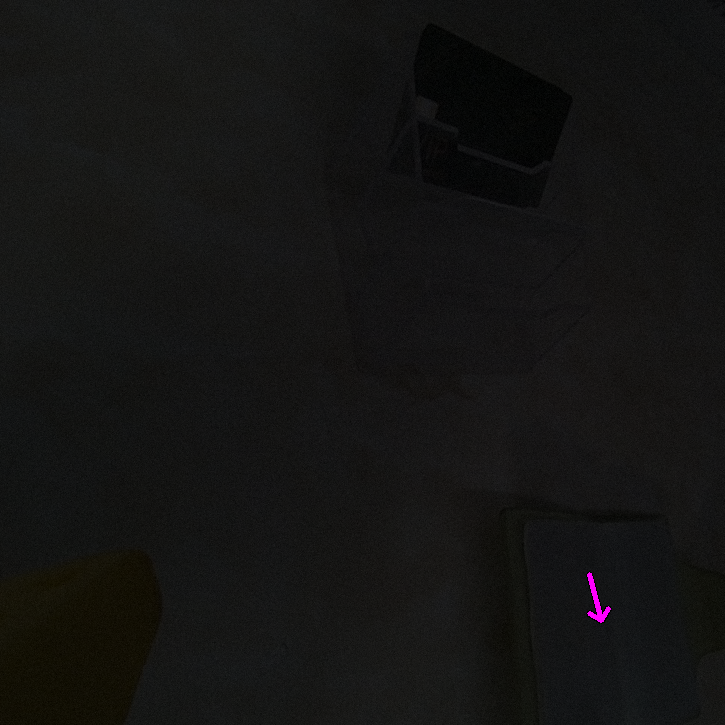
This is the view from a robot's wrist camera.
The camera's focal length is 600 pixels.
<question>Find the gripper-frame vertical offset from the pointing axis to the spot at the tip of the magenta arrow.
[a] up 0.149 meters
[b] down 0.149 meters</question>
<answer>b</answer>
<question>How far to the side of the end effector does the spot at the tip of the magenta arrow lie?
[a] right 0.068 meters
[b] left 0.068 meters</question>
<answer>a</answer>
